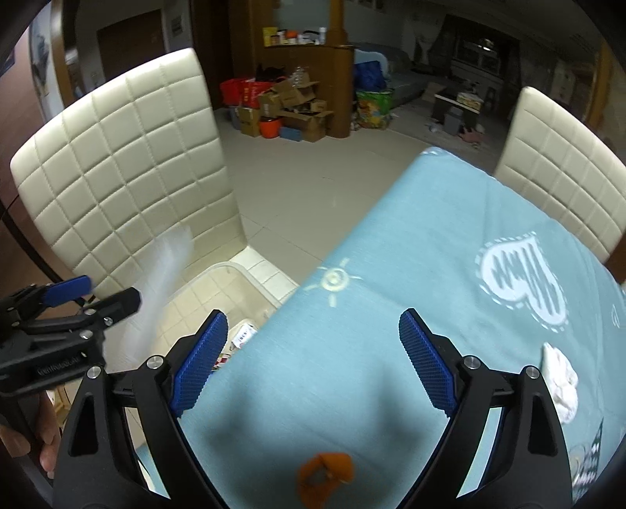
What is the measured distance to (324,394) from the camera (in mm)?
149

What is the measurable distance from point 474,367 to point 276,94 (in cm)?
221.8

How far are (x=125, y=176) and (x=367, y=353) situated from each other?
43.7cm

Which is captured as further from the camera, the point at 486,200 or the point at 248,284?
the point at 248,284

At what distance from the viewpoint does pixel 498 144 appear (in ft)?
7.717

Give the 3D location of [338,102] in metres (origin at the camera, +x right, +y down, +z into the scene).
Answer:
(0.222, -1.268, 1.773)

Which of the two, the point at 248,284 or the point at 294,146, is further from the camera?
the point at 294,146

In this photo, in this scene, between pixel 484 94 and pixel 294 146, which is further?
pixel 484 94

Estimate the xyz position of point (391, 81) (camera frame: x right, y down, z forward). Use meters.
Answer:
(1.086, -2.336, 2.590)

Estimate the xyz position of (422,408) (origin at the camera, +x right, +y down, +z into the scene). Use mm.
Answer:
(80, 116, 136)

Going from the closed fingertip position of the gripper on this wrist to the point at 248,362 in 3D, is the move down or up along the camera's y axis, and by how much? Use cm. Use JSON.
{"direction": "down", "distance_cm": 4.8}

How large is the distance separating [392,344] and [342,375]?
0.046m

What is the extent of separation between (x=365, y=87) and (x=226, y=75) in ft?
6.105

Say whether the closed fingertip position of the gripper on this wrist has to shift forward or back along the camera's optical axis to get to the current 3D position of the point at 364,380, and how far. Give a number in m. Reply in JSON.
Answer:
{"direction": "forward", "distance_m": 0.025}

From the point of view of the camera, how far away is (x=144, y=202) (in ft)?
1.170

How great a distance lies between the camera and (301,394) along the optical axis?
0.149m

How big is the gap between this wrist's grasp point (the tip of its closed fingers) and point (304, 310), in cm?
6.5

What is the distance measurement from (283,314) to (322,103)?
2076 millimetres

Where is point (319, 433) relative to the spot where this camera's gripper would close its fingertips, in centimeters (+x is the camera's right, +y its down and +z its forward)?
(0.4, 8.8, 0.1)

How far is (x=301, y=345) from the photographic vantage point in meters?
0.173

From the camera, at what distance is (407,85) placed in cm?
263.4

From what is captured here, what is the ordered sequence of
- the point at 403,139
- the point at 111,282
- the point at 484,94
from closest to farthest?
the point at 111,282 < the point at 403,139 < the point at 484,94

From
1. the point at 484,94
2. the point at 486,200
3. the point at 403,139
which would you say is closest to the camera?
the point at 486,200

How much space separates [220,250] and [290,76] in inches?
73.41

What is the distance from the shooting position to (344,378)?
0.512 ft

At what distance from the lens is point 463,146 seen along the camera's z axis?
6.926ft

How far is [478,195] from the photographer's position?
0.292m
